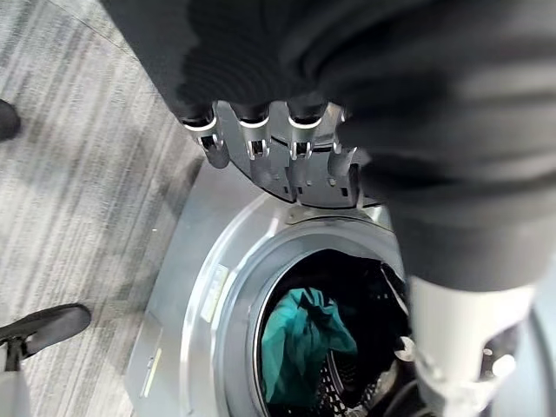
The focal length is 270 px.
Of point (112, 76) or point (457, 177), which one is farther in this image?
point (112, 76)

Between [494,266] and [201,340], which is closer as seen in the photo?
[494,266]

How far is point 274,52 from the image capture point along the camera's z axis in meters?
0.067

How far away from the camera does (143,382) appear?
0.464 metres

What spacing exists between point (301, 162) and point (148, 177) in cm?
45.8

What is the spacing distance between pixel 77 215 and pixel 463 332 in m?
0.578

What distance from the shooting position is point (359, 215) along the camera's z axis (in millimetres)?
313

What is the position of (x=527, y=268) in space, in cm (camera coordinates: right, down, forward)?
(5.5, 1.0, 6.2)

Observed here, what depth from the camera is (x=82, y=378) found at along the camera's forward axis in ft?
1.772

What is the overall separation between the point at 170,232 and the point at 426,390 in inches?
22.53

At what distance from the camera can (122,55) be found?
47.0 cm

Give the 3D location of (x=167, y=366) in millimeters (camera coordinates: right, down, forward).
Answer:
(-187, 226, 435)

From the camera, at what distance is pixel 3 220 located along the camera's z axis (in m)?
0.419

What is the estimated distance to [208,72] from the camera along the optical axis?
77mm

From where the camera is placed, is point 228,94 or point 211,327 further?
point 211,327

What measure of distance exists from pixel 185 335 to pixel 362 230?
316 mm

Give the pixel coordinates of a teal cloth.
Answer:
(304, 347)

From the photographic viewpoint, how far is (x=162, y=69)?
0.260 feet
